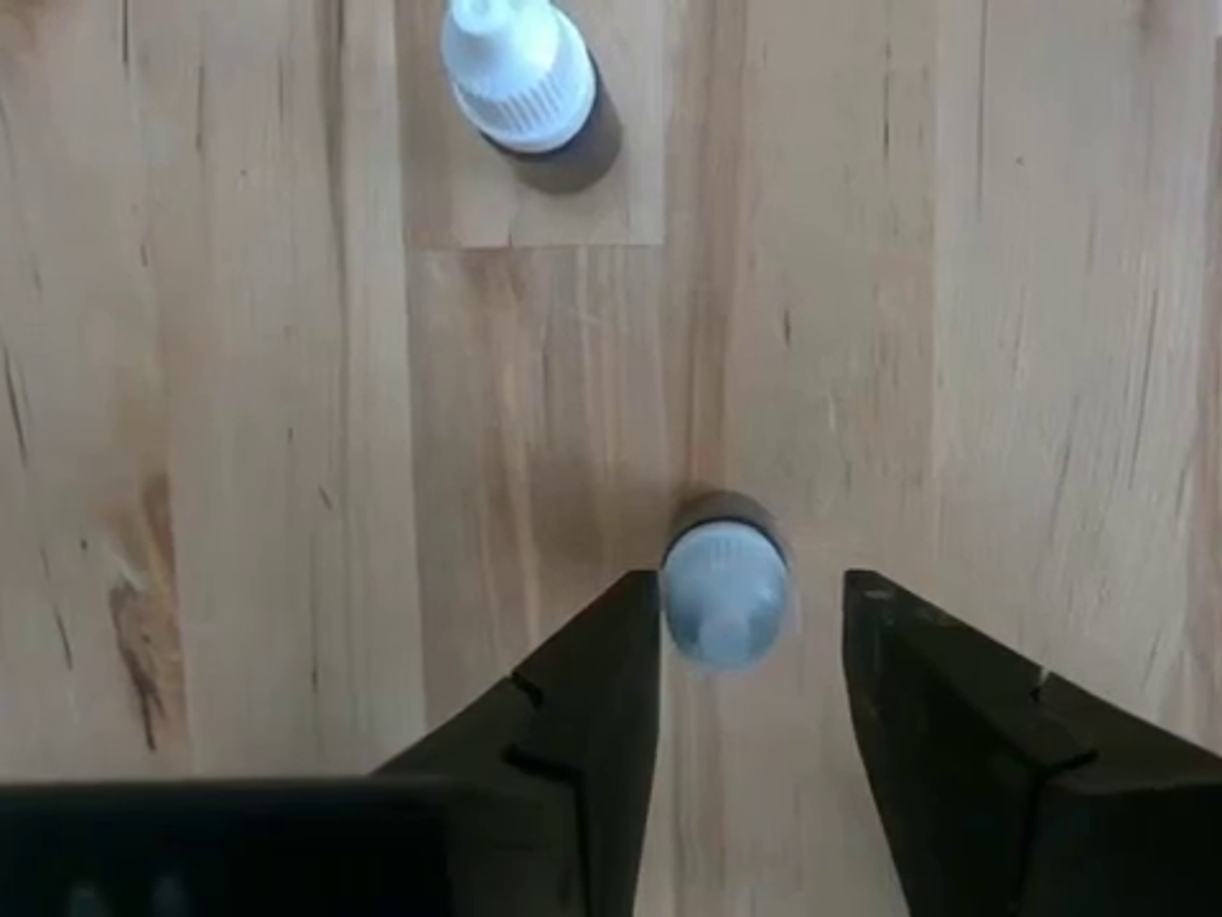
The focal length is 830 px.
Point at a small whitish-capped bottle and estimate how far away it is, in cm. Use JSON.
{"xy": [721, 594], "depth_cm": 10.2}
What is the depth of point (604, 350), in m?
0.138
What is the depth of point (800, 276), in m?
0.135
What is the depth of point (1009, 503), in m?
0.138
